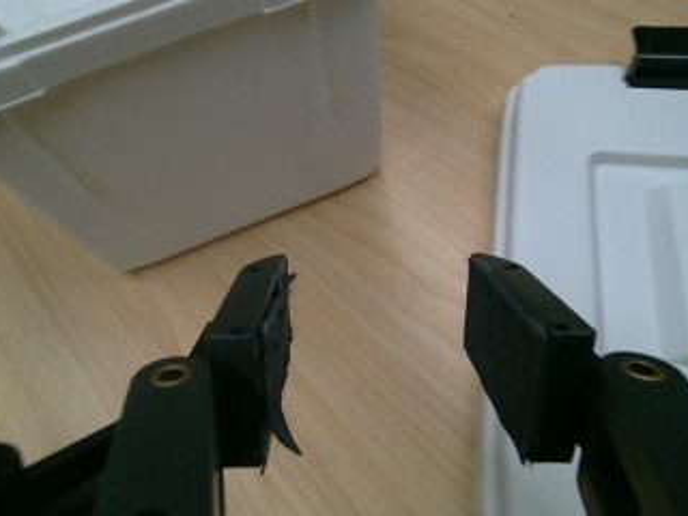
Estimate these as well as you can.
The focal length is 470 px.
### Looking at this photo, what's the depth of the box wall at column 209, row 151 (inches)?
approx. 7.7 inches

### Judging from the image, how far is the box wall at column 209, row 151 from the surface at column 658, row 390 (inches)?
approx. 6.9 inches

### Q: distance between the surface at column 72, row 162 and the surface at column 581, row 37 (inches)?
approx. 11.6 inches

